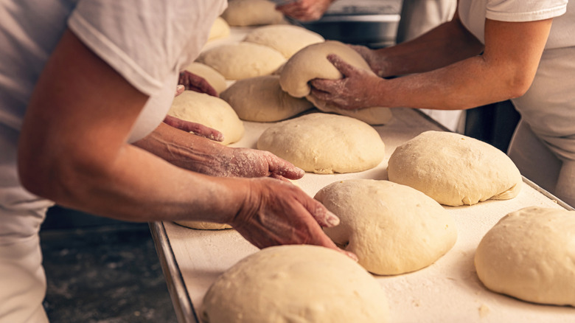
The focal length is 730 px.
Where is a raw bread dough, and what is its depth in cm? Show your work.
Pixel: (388, 225)
Endpoints: (315, 198), (451, 247)
Span in the image = √((451 - 315)² + (247 - 198)²) = 145 px
Actual span ≈ 21.5 cm
Distance = focal length · actual span / span in the image = 730 · 21.5 / 145 = 108.2 cm
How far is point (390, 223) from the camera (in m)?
1.088
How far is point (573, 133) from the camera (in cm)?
138.6
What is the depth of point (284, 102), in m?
1.582
